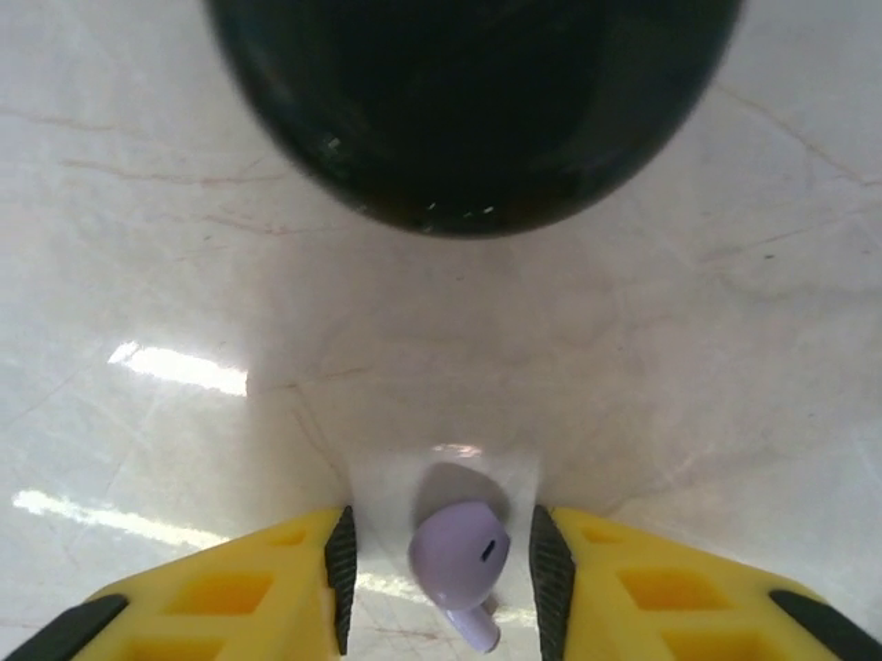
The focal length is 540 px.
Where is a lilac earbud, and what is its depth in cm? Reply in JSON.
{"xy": [463, 552], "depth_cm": 8.3}
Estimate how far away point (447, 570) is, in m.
0.083
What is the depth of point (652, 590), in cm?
7.0
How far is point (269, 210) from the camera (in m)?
0.071
